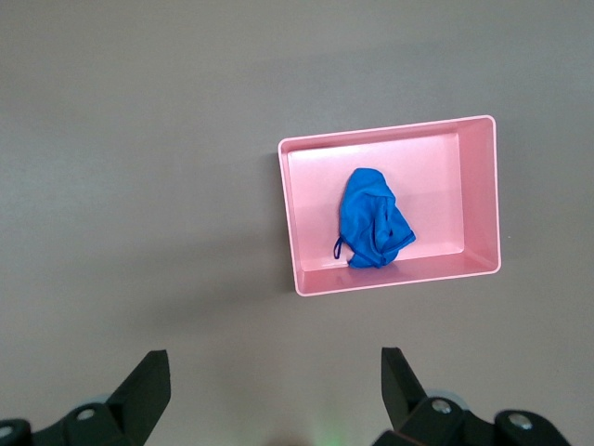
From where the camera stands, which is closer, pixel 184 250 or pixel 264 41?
pixel 264 41

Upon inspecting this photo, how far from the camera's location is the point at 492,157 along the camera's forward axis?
1.731ft

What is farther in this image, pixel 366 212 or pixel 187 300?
pixel 187 300

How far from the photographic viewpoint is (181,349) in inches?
26.40

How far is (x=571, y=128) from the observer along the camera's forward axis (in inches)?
24.26

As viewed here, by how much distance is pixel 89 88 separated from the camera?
603mm

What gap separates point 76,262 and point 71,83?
0.31m

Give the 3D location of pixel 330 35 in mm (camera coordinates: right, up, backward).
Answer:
(53, 313, -593)

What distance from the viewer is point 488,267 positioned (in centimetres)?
56.9

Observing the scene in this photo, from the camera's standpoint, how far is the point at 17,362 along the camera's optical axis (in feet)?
2.21

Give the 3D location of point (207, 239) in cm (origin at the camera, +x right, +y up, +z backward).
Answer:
(-16.4, -2.6, -64.1)

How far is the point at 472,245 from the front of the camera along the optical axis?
0.62 metres

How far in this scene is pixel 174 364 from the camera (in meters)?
0.68

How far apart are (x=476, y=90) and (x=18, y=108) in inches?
30.81

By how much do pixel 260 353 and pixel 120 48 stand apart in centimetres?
58.6

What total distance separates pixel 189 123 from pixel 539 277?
0.69 meters

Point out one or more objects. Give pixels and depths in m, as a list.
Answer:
- pink bin (483, 268): 0.571 m
- blue trash (371, 217): 0.603 m
